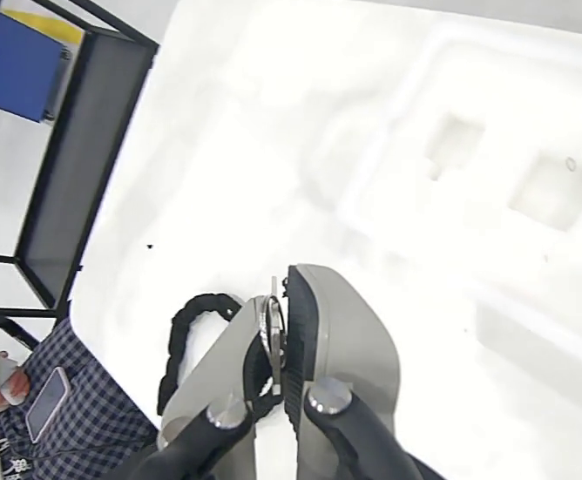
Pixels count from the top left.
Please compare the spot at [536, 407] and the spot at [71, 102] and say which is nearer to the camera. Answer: the spot at [536, 407]
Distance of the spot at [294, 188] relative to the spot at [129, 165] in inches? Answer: 13.4 in
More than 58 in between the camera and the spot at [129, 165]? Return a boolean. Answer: false
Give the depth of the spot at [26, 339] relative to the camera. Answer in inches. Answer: 40.5 in
